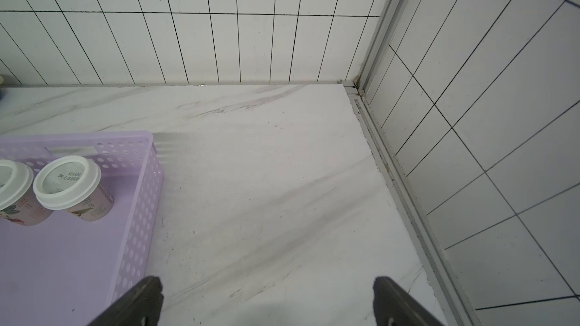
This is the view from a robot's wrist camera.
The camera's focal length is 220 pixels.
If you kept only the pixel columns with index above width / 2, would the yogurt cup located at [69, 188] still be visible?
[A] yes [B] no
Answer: [B]
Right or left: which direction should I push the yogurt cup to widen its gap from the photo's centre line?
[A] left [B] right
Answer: [A]
